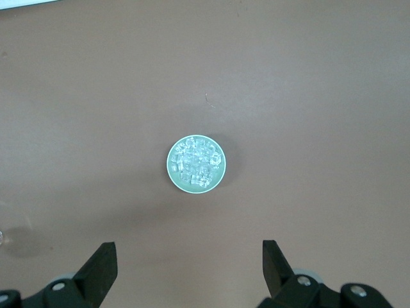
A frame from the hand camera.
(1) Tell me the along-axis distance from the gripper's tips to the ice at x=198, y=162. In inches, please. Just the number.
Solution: 17
